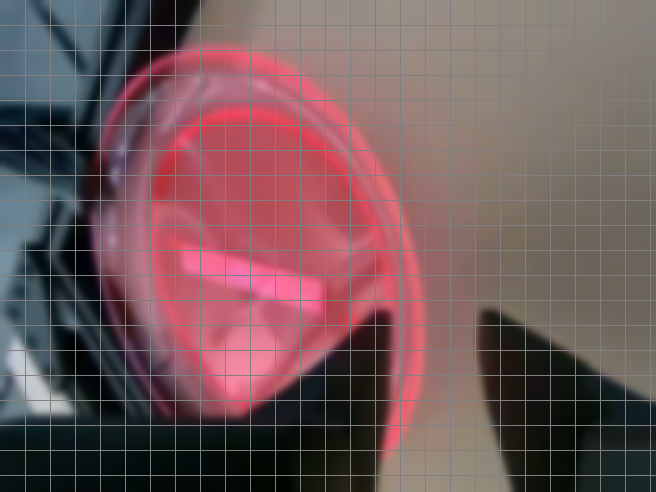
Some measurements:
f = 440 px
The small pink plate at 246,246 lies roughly 3.4in from the fingertips.
